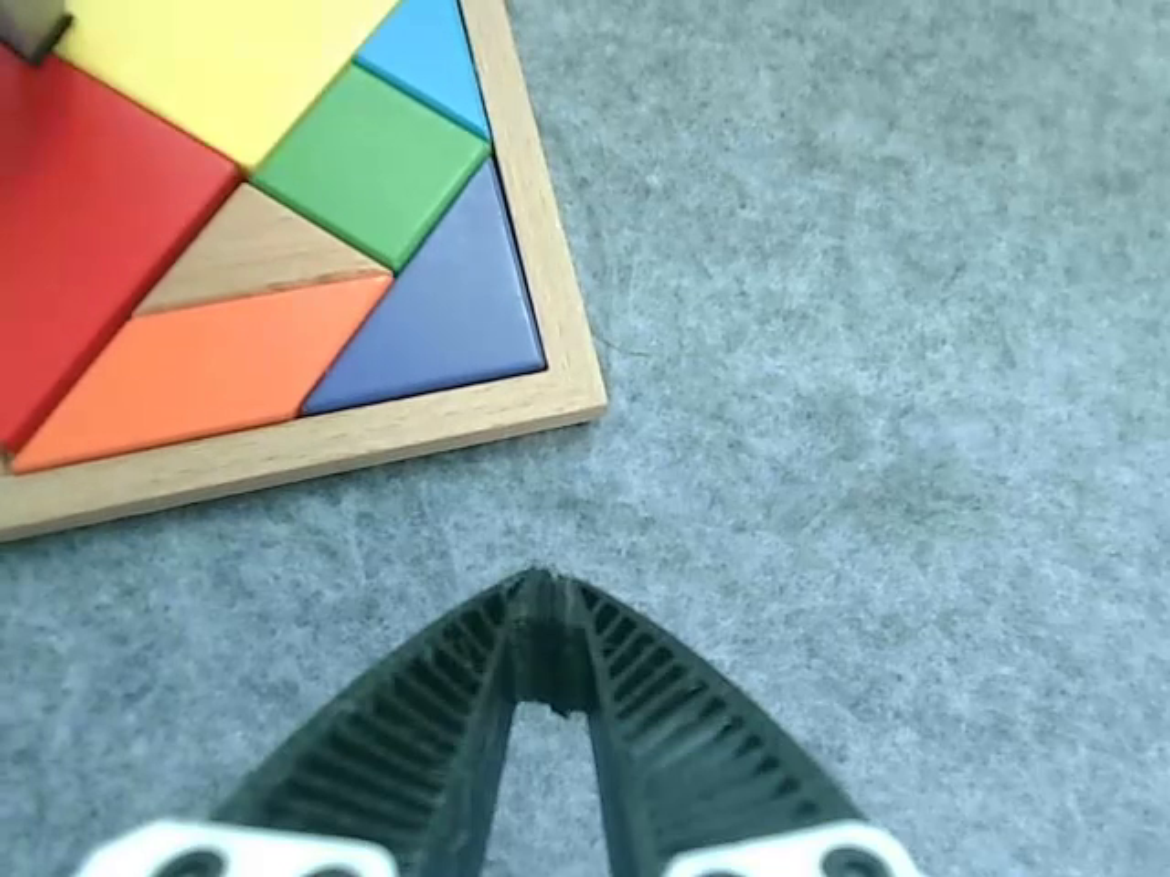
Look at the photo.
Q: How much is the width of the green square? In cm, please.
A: 3.6 centimeters
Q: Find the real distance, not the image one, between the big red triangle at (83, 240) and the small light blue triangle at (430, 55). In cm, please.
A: 8.0 centimeters
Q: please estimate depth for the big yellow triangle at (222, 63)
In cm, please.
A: 17.7 centimeters
